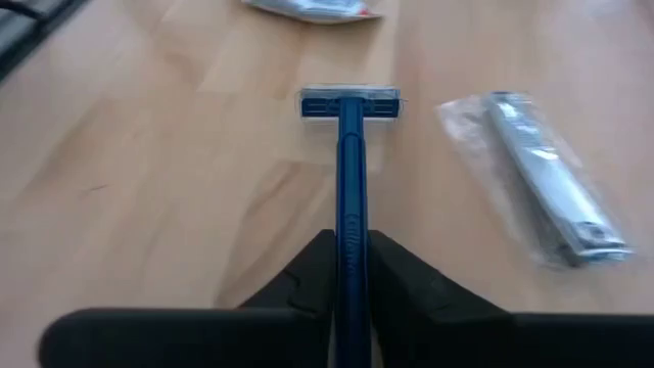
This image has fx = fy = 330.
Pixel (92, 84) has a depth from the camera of 15.9 centimetres.
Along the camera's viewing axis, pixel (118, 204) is 12.3 centimetres out.
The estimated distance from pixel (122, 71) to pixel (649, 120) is 23.8 centimetres.
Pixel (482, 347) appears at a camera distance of 4.3 centimetres.
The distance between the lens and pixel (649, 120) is 13.5 centimetres.
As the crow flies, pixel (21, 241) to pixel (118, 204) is 3.3 centimetres.
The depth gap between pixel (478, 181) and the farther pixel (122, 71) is 4.1 centimetres.
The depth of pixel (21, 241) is 11.6 centimetres.
